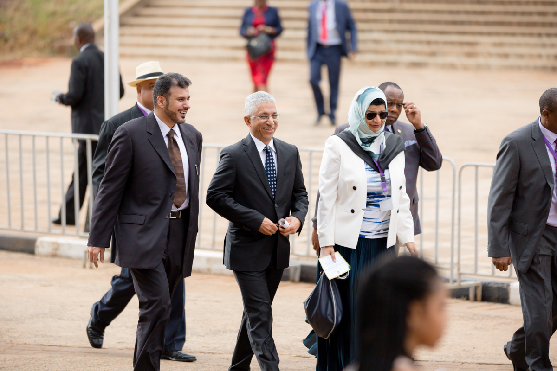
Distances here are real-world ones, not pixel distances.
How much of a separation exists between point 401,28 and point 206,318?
103ft

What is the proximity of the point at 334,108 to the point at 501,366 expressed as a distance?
1623 cm

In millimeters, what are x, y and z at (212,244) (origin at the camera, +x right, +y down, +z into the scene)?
(-708, 633, 15109)

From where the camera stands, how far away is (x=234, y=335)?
11.1m

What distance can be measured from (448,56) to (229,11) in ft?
27.4

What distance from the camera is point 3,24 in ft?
156

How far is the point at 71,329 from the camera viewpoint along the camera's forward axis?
1109 cm

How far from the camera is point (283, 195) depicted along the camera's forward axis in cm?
886

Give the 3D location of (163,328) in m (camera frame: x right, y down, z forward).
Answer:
(-0.68, 0.84, 8.27)

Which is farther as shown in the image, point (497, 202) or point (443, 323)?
point (497, 202)

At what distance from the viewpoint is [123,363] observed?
9461 millimetres

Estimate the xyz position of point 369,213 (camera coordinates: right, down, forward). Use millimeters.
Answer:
(536, 163, 8344)

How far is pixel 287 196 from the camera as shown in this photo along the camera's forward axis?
892 cm

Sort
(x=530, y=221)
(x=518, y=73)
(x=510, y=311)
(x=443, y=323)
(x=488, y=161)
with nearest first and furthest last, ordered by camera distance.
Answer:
(x=443, y=323)
(x=530, y=221)
(x=510, y=311)
(x=488, y=161)
(x=518, y=73)

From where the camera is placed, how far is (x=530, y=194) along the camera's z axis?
8445mm

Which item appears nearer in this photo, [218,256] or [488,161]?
[218,256]

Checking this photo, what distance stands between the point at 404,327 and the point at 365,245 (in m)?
4.18

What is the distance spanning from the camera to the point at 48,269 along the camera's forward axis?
14.8m

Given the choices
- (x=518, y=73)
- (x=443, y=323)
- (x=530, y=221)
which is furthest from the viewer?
(x=518, y=73)

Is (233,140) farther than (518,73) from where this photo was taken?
No

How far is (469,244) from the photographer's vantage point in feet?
48.2

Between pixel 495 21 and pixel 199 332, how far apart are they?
107ft

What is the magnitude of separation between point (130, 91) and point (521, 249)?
1003 inches
